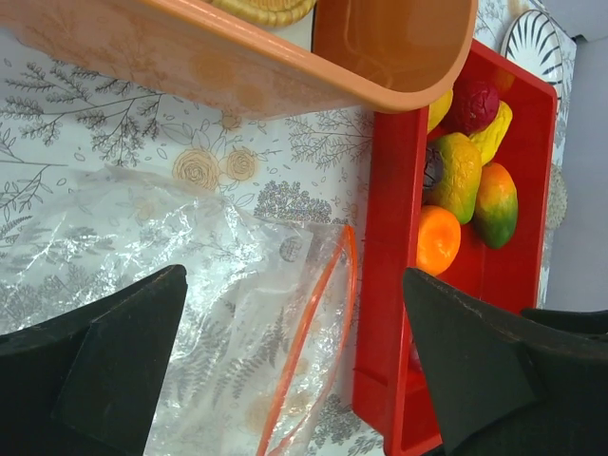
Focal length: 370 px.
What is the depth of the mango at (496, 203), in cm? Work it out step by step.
Real size ≈ 11.2 cm
Edges: (491, 247), (502, 166)
Size in pixels = √((502 - 491)² + (247 - 166)²) = 82 px
Distance = focal length · real size / size in pixels = 370 · 11.2 / 82 = 50.5 cm
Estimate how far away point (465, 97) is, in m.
0.429
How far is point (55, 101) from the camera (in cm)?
24.5
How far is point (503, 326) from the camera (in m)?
0.085
